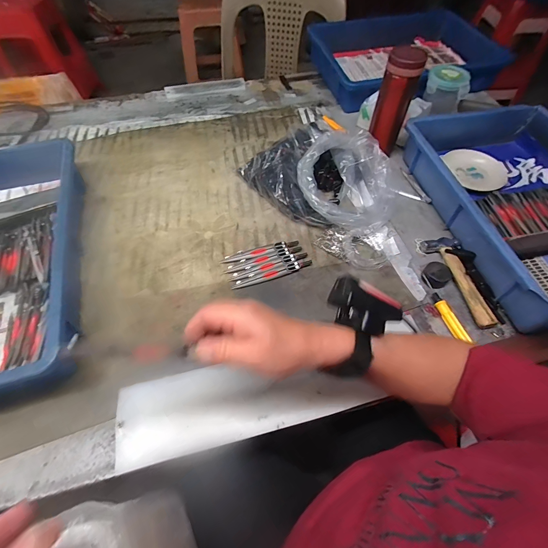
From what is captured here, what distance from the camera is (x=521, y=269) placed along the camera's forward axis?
1.278ft

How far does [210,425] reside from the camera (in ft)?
1.173

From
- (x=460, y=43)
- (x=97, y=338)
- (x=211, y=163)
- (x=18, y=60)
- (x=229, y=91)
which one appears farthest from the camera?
(x=18, y=60)

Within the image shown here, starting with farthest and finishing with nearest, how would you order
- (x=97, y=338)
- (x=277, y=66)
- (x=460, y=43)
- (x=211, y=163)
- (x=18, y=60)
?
(x=18, y=60), (x=277, y=66), (x=460, y=43), (x=211, y=163), (x=97, y=338)

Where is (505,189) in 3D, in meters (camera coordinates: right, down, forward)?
(0.440, -0.160, 0.573)

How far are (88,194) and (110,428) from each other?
405 mm

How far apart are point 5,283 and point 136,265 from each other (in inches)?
7.03

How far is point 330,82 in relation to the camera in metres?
0.745

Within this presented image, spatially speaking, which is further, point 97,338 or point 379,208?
point 379,208

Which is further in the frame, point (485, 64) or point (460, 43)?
point (460, 43)

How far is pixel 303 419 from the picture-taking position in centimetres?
36.0

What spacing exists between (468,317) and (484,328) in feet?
0.076

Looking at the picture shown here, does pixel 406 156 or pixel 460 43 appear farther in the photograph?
pixel 460 43

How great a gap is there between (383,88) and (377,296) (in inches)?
17.54

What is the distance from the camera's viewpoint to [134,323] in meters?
0.430

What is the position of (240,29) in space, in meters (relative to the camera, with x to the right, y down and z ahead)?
(-0.227, -1.678, 2.072)

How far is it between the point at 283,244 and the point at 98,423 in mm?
350

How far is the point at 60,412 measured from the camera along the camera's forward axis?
369 millimetres

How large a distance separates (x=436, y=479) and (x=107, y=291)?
460mm

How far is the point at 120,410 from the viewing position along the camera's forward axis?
367mm

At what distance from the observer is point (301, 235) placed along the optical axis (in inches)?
20.67

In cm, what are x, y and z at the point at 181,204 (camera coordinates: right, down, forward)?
(-17.2, -13.0, 56.4)

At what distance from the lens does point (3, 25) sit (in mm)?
1453
